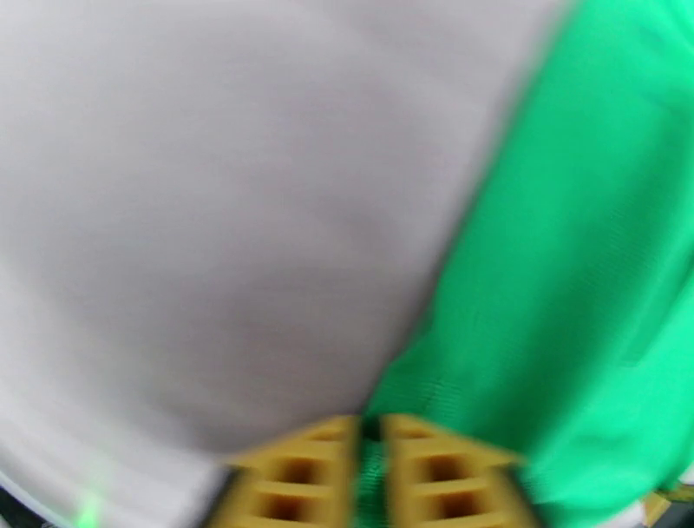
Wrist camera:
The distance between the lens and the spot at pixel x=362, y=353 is 4 inches.
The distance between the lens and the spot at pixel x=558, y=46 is 3 inches.
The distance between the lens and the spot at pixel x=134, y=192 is 3 inches.
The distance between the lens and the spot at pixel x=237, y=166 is 3 inches.
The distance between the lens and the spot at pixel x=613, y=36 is 3 inches.
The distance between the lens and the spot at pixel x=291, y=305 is 3 inches.
